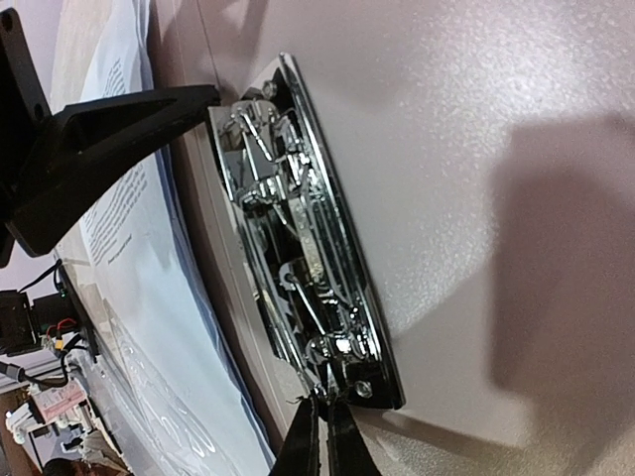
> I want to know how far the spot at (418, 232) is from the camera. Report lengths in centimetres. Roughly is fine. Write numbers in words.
seven centimetres
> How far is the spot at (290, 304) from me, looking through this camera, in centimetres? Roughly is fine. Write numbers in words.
nine centimetres
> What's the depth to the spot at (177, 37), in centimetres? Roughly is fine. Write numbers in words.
twelve centimetres
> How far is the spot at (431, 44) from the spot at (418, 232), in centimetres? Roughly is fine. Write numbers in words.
four centimetres
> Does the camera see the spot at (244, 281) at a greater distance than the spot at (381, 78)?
yes
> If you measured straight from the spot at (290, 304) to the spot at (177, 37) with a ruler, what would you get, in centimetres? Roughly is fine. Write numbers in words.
twelve centimetres
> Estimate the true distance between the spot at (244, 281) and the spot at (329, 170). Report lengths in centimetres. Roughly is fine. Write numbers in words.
five centimetres
